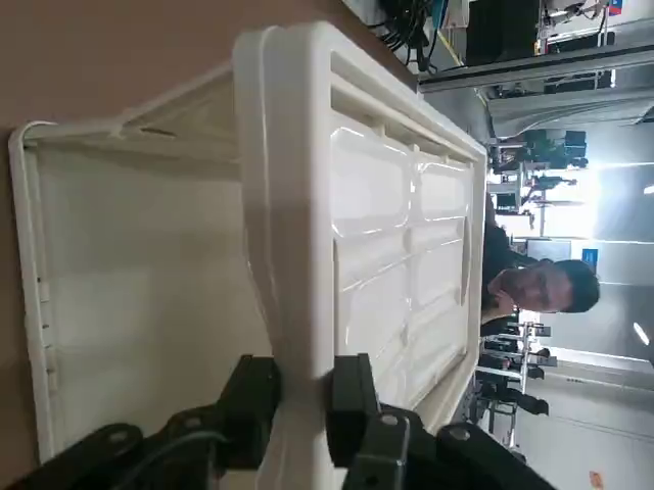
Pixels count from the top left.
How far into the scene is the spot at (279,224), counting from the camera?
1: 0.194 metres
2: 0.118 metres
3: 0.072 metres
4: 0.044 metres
2: 0.118 metres
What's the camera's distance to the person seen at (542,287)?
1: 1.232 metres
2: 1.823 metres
1: 1.232 metres
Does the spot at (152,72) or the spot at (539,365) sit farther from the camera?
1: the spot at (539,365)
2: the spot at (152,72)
1: the spot at (539,365)
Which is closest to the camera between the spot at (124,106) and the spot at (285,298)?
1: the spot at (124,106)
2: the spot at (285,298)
2: the spot at (285,298)
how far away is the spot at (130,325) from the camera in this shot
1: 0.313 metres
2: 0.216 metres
1: 0.313 metres
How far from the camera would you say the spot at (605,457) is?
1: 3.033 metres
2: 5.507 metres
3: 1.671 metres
2: 5.507 metres
